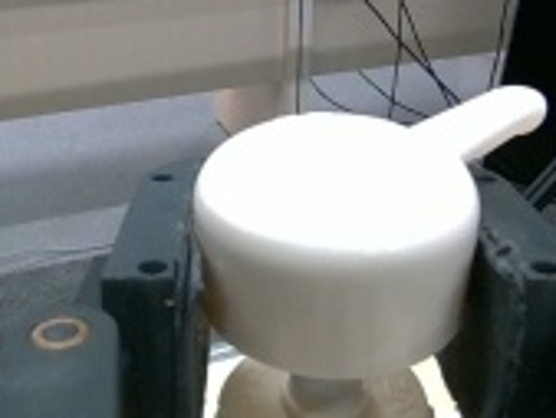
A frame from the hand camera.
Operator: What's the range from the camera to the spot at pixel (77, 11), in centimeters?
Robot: about 139.9 cm
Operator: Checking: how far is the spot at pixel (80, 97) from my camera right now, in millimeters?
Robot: about 1491 mm
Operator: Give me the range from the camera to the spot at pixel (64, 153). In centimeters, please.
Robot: about 208.0 cm
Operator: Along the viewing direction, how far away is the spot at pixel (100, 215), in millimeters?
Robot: about 1796 mm
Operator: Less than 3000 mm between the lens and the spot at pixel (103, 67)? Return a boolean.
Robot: true
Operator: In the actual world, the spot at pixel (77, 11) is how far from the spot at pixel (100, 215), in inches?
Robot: about 22.6 in
